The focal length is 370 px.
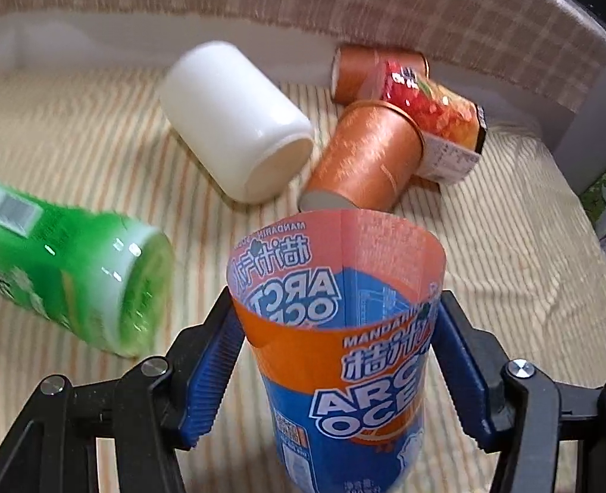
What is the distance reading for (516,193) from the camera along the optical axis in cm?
33.6

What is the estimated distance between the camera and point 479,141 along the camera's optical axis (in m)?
0.26

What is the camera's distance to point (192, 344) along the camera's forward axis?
0.09 metres

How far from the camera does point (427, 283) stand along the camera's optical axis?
96 mm

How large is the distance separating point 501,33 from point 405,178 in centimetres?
23.9

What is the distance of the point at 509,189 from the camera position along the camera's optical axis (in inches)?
13.22

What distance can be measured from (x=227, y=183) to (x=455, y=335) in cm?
16.7

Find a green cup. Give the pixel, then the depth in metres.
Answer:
(64,267), 0.132 metres

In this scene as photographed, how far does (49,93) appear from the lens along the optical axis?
0.25 metres

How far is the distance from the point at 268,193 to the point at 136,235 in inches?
4.40

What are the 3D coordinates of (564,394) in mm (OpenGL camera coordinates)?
(63, -39, -69)

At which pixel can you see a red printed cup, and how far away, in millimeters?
(445, 123), 251 millimeters

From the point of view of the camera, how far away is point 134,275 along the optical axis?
144 mm

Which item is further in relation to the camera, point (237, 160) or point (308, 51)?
point (308, 51)

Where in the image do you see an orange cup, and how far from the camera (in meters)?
[369, 154], 0.222 meters

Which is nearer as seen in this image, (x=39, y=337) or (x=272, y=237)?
(x=272, y=237)

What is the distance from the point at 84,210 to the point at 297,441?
139 millimetres

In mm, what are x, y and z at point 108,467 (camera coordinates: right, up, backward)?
(-100, -115, -143)

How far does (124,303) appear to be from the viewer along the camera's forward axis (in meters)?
0.14

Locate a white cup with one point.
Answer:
(238, 121)

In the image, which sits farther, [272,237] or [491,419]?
[272,237]
